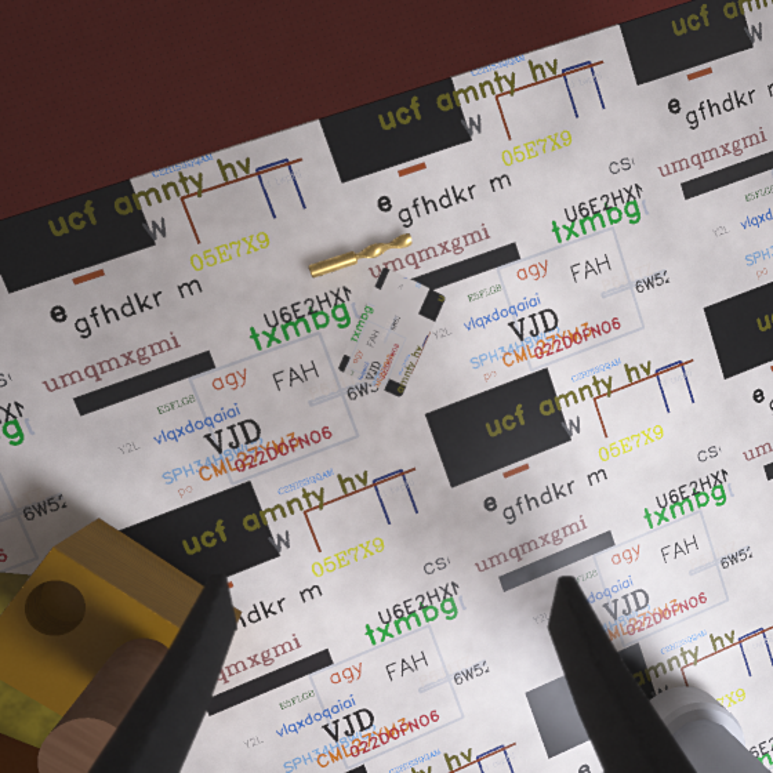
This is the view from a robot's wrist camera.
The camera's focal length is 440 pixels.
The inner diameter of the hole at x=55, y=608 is 4 cm.
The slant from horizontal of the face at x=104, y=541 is 90°.
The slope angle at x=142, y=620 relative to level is 0°.
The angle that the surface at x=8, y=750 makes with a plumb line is 0°.
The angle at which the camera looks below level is 83°.
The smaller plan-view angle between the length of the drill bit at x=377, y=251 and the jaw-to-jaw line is 19°.
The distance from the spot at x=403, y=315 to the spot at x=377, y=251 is 5 cm.
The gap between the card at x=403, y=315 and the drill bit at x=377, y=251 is 1 cm.
